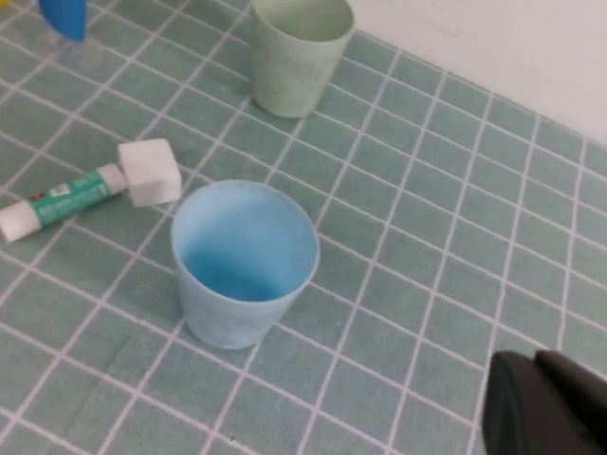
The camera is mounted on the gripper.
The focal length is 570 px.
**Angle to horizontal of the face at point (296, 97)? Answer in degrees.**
81

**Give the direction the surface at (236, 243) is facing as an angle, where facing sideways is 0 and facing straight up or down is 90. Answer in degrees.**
10

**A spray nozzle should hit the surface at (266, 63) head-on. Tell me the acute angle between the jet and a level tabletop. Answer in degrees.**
11

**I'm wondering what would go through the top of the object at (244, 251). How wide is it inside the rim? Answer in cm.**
7.4

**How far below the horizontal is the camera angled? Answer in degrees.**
52

